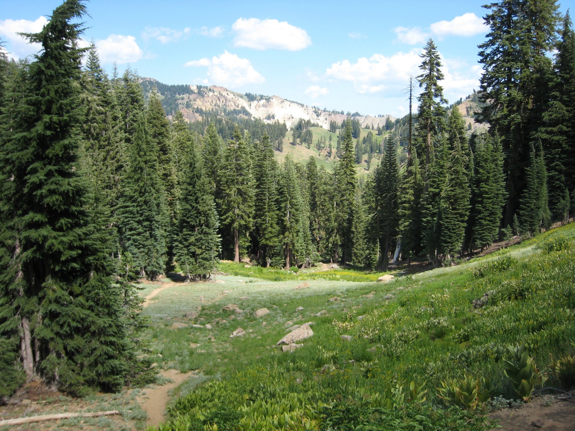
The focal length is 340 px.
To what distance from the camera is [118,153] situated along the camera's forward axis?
130 feet

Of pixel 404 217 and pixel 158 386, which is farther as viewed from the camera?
pixel 404 217

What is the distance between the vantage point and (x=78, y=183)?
11711mm

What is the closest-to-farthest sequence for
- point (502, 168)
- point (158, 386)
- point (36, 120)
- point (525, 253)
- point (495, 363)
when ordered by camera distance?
point (495, 363) → point (36, 120) → point (158, 386) → point (525, 253) → point (502, 168)

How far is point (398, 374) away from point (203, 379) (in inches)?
326

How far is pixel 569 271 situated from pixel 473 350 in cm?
631

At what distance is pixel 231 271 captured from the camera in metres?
47.7

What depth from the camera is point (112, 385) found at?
1208 centimetres

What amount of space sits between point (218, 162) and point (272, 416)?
55301 mm

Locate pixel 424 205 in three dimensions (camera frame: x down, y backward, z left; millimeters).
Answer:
(-1234, -42938, -17338)

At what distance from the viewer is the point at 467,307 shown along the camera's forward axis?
42.2 ft

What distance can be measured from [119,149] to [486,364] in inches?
1631

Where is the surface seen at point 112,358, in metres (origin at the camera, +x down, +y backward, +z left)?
(5.12, -12.13, 6.27)

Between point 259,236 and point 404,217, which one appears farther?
point 259,236

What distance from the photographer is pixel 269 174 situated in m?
57.4

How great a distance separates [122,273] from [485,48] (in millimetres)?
45473

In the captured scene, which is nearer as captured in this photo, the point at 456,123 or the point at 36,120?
the point at 36,120

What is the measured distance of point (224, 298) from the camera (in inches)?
1229

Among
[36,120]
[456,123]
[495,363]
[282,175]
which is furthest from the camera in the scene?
[282,175]

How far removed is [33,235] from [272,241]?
4384 centimetres

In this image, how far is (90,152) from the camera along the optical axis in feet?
119

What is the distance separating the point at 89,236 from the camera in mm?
11969

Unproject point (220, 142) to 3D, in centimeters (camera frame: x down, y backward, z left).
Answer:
(-1667, -7706, 1523)
